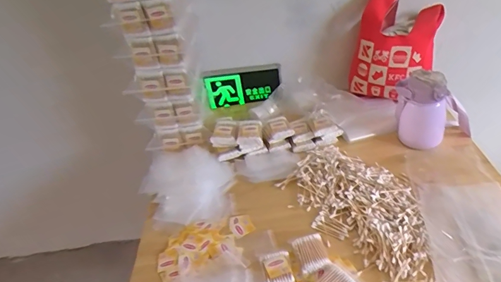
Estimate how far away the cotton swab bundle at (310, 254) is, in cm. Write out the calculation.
Endpoints: (303, 236), (317, 271)
Physical size ≈ 6.8 cm
Apparent size = √((317 - 303)² + (271 - 236)²) = 38 px
Focal length ≈ 390 px
Distance = focal length · physical size / apparent size = 390 · 6.8 / 38 = 69.8 cm
